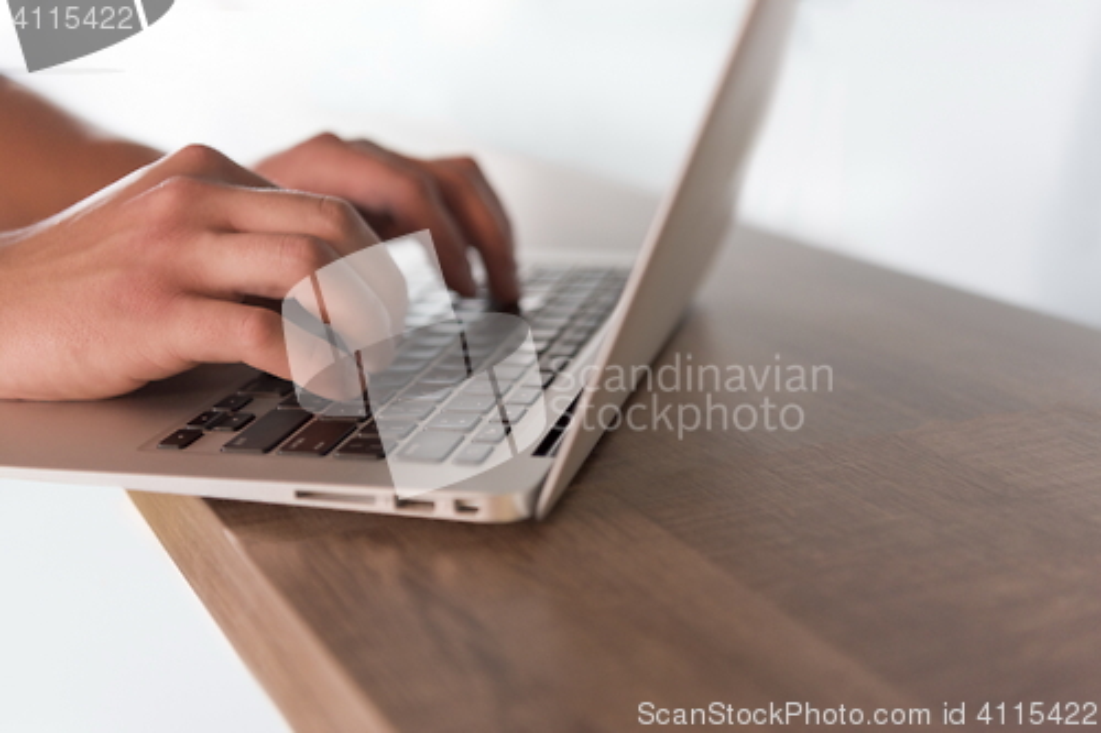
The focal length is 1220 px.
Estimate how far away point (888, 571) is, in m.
0.35
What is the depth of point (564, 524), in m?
0.38
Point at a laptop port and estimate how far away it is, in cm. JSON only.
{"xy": [335, 498], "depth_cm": 38.0}
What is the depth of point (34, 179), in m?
0.55
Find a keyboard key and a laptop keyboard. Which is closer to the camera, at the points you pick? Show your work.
Keyboard key: pixel (267, 432), depth ≈ 41.7 cm
Laptop keyboard: pixel (439, 386), depth ≈ 46.6 cm
Depths: 41.7 < 46.6
Closer to the camera: keyboard key
